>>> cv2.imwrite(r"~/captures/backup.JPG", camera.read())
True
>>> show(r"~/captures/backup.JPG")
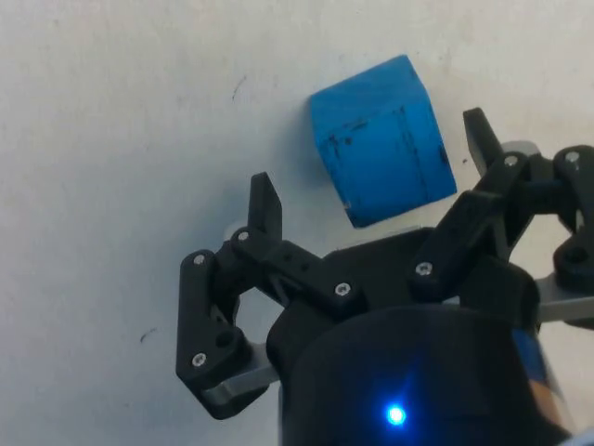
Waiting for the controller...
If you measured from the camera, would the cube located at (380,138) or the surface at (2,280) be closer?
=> the cube located at (380,138)
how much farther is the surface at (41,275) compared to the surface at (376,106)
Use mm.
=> approximately 96 mm
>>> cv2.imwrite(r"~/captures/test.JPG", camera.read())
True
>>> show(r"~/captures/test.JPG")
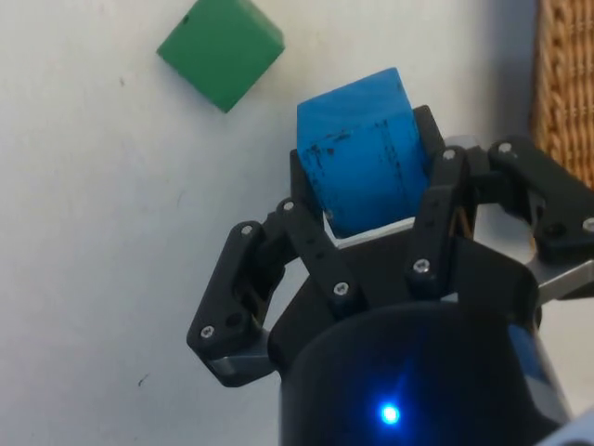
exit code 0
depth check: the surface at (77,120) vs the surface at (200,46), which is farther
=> the surface at (77,120)
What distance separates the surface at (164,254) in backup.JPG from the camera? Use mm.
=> approximately 324 mm
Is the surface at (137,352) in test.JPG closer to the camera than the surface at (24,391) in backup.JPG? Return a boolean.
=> false
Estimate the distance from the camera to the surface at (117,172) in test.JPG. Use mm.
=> approximately 387 mm
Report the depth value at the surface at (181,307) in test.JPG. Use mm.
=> approximately 442 mm
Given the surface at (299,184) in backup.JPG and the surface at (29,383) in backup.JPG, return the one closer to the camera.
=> the surface at (299,184) in backup.JPG
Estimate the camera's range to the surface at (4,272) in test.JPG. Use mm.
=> approximately 421 mm
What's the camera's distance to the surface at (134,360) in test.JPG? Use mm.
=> approximately 465 mm
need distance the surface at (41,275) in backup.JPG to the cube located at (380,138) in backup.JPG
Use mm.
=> approximately 217 mm
